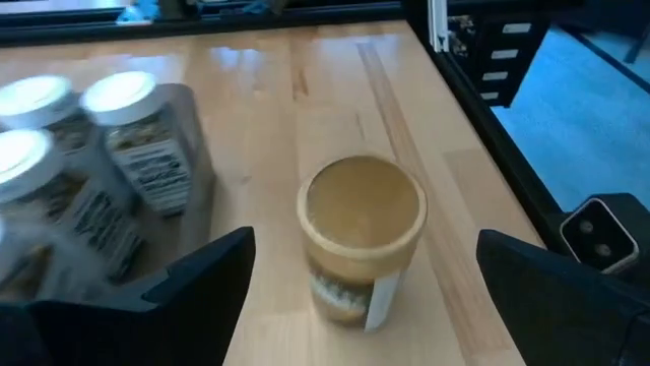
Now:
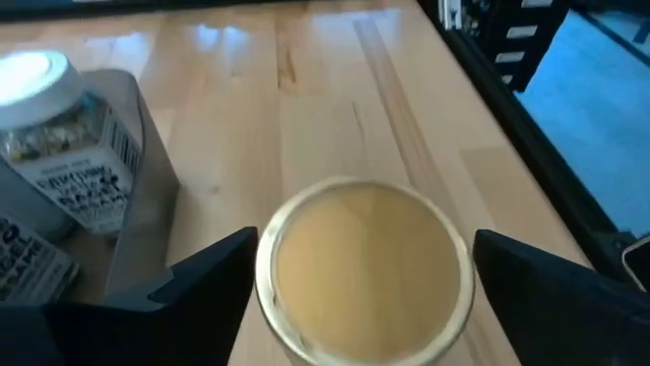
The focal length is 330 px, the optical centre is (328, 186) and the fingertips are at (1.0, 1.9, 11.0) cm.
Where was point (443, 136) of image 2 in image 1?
[430, 141]
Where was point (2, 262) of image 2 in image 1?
[101, 222]
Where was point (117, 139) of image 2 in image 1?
[180, 136]
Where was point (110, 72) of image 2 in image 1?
[173, 87]
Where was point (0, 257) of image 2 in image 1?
[100, 218]
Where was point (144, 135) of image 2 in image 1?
[197, 134]
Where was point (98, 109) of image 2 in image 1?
[171, 113]
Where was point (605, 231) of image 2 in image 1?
[552, 212]
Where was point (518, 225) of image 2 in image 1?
[487, 212]
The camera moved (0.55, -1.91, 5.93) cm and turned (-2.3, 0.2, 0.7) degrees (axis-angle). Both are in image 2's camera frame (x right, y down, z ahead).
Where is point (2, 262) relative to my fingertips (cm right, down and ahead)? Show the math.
In image 1: (101, 222)
Lens distortion: small
Corrected for the turn = (101, 222) rotated by (2.3, -0.2, -0.7) degrees = (101, 211)
Disparity in x = 101 - 2 = 99 px
Pixels from centre = 101 - 328 = -227 px
Depth = (focal length × move right - pixels from centre × move ahead) / disparity = (330 × 0.55 - (-227) × 5.93) / 99 = (181.5 - (-1346.11)) / 99 = 1527.61 / 99 = 15.4 cm
Right of the camera ≈ -15.4 cm
Down from the camera ≈ 3.6 cm
Offset = (right, down, depth) - fingertips = (-15.4, 3.6, 15.4) - (1.0, 1.9, 11.0) = (-16.4, 1.7, 4.4) cm
Between the fingers? no
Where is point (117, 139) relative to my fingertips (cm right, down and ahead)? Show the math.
In image 1: (180, 136)
Lens distortion: small
Corrected for the turn = (180, 136) rotated by (2.3, -0.2, -0.7) degrees = (177, 124)
Disparity in x = 177 - 117 = 60 px
Pixels from centre = 177 - 328 = -151 px
Depth = (focal length × move right - pixels from centre × move ahead) / disparity = (330 × 0.55 - (-151) × 5.93) / 60 = (181.5 - (-895.43)) / 60 = 1076.93 / 60 = 17.9 cm
Right of the camera = (x - centre x) × depth / focal length = (117 - 328) × 17.9 / 330 = -11.4 cm
Down from the camera = (y - centre y) × depth / focal length = (139 - 186) × 17.9 / 330 = -2.5 cm
Offset = (right, down, depth) - fingertips = (-11.4, -2.5, 17.9) - (1.0, 1.9, 11.0) = (-12.4, -4.4, 6.9) cm
Between the fingers? no
